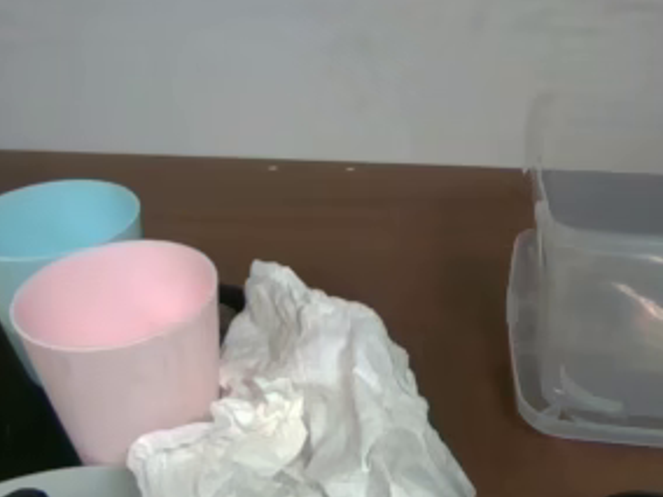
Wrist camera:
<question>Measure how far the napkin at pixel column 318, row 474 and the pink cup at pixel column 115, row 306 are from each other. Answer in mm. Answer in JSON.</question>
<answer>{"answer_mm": 127}</answer>
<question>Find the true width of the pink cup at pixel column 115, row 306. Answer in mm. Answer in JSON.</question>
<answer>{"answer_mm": 70}</answer>
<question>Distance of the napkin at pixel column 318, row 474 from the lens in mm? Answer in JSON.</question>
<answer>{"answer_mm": 264}</answer>
